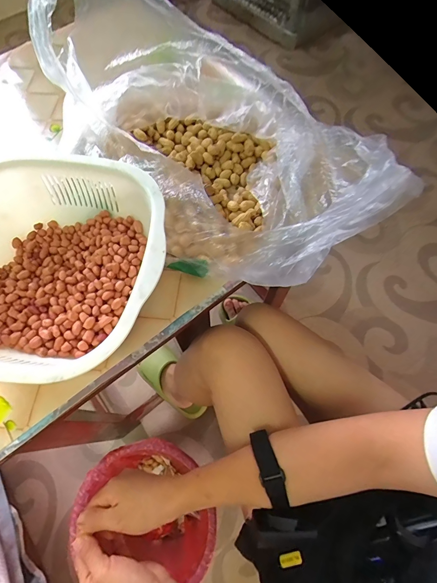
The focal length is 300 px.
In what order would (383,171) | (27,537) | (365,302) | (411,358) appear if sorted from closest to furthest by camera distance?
(383,171) < (27,537) < (411,358) < (365,302)

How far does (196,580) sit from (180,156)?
2.433ft

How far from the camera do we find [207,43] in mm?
405

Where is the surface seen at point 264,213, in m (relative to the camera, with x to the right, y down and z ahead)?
(0.060, -0.104, 0.408)

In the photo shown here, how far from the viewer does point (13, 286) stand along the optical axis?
0.371 metres

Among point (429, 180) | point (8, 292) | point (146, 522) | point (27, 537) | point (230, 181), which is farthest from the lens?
point (429, 180)

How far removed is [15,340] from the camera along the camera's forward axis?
337 mm

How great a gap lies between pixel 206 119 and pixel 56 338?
396 millimetres

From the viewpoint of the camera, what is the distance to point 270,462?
0.337 meters

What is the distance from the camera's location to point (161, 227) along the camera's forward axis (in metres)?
0.316

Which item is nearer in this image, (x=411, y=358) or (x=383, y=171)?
(x=383, y=171)

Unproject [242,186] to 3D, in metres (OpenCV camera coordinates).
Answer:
(0.034, -0.157, 0.460)

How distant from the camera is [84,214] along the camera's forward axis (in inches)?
16.25

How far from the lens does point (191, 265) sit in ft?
1.271

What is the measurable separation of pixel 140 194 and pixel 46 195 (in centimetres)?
14.1

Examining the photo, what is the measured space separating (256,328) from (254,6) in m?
1.687

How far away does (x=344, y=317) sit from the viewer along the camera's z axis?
103.2 cm

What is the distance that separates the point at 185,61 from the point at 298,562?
0.685 meters

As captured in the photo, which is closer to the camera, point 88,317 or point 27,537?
point 88,317

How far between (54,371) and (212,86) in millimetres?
477

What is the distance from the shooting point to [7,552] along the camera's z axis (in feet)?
1.726

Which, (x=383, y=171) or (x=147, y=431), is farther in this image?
(x=147, y=431)

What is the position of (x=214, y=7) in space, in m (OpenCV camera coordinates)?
(-0.027, -1.457, 1.584)
